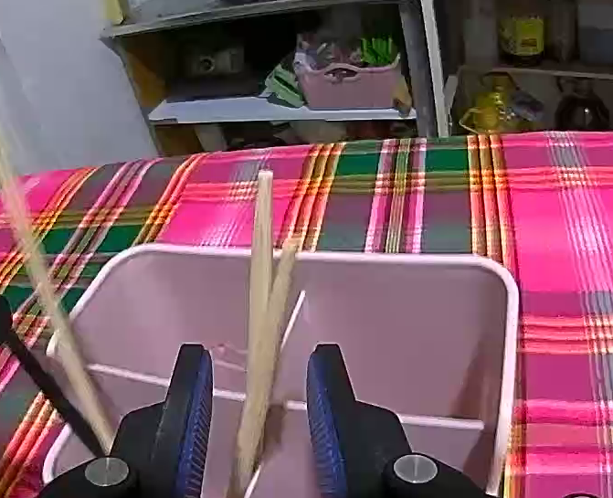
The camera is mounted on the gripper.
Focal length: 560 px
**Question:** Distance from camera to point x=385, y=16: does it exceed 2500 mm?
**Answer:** nope

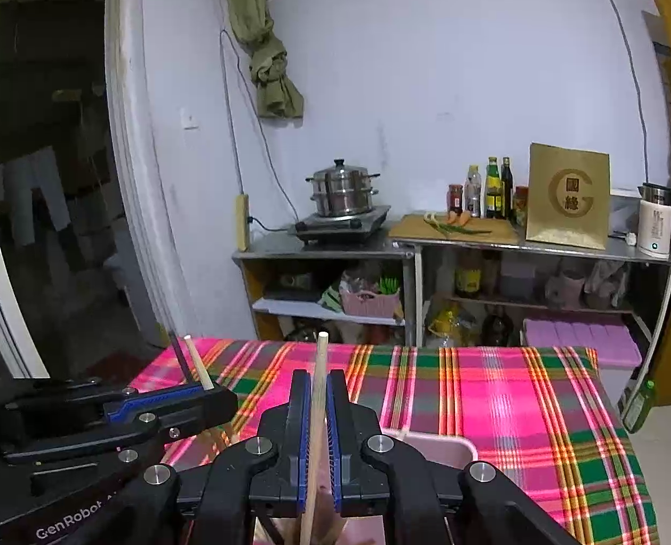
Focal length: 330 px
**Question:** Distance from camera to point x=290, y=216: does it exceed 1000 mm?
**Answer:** yep

